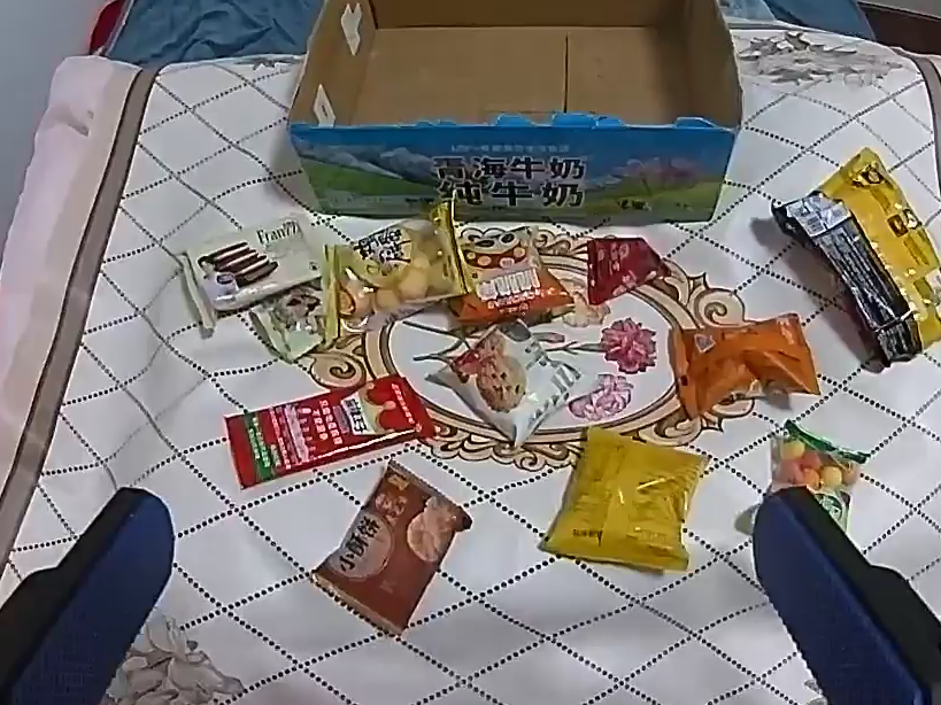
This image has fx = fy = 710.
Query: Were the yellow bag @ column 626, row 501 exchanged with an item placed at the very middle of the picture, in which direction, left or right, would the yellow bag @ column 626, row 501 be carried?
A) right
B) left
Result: B
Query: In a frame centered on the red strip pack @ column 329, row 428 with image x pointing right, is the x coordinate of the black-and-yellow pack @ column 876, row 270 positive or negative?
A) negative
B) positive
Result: B
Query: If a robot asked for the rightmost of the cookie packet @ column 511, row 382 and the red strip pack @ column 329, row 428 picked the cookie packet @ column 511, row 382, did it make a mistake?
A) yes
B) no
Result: B
